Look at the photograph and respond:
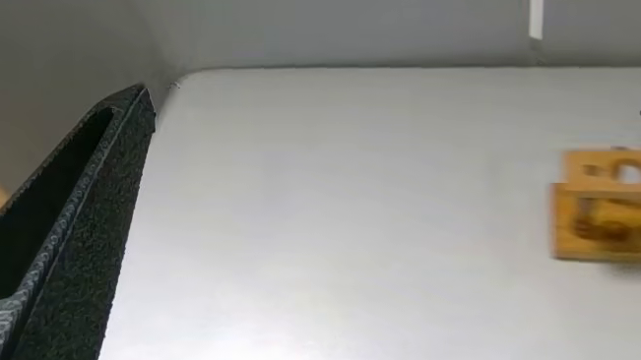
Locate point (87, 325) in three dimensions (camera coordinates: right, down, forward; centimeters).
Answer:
(-3.3, 2.0, 9.4)

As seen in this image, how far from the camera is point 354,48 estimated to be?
25.80 inches

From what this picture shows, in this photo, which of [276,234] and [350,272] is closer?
[350,272]

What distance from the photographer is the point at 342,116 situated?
626 millimetres

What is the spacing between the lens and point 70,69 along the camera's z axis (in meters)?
0.79

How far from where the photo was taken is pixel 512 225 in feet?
1.66

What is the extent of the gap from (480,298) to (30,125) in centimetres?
69.7

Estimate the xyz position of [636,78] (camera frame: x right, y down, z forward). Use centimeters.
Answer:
(29.6, -9.5, 57.2)

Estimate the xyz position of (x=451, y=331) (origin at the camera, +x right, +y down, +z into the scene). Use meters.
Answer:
(0.094, 0.108, 0.461)

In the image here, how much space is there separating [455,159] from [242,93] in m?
0.25

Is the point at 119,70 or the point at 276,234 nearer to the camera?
the point at 276,234

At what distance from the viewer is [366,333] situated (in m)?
0.47

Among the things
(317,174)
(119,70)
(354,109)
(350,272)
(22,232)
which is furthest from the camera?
(119,70)

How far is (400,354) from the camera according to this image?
1.506ft

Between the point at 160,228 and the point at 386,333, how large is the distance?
23.3 centimetres

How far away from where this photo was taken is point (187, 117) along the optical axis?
0.68m

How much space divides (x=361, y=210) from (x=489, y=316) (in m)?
0.14

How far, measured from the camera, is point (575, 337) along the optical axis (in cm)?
43.7

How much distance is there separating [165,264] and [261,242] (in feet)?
0.28

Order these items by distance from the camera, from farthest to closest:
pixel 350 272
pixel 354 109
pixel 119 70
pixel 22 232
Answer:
pixel 119 70 → pixel 354 109 → pixel 350 272 → pixel 22 232

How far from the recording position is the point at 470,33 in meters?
0.61

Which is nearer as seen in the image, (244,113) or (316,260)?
(316,260)

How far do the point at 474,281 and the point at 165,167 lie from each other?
32.1 cm
